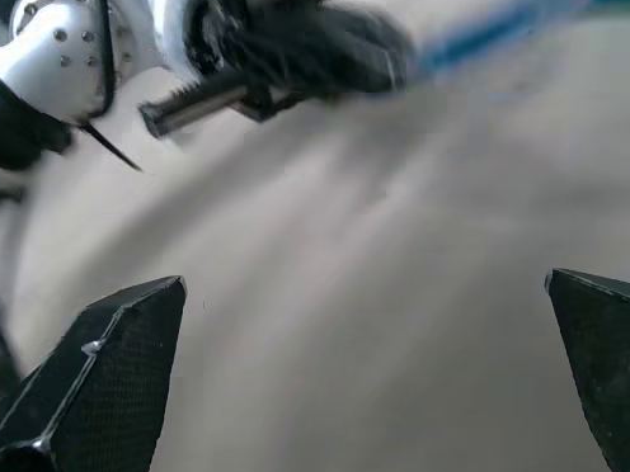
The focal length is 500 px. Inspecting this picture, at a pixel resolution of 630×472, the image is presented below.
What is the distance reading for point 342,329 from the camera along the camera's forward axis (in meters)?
0.17

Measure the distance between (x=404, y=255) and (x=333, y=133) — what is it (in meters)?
0.10

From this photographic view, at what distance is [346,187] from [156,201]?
0.16 metres

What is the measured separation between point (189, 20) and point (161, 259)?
133mm

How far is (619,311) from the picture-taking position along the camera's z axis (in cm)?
7.8

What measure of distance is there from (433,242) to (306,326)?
0.06m

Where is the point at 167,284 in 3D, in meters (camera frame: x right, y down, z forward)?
(-0.028, 0.009, 0.094)

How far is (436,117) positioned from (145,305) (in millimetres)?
175

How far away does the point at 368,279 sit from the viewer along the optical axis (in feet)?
0.60

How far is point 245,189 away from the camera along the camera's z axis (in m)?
0.28

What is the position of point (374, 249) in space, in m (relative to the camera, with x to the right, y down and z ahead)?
(0.023, 0.005, 0.193)

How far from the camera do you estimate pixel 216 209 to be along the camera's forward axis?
0.28 m

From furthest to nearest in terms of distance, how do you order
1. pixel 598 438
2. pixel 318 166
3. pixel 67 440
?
pixel 318 166
pixel 598 438
pixel 67 440

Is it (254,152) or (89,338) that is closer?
(89,338)

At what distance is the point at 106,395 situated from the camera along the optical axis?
67 millimetres

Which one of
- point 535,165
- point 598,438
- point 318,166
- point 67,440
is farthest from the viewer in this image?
point 318,166

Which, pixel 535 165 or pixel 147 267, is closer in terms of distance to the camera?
pixel 535 165

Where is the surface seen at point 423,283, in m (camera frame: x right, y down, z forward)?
(0.036, 0.016, 0.168)

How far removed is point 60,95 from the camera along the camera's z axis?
25.8 centimetres

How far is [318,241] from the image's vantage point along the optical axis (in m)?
0.21

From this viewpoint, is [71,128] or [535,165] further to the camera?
[71,128]

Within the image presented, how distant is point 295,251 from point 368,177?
47 mm

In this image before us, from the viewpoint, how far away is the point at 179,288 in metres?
0.10
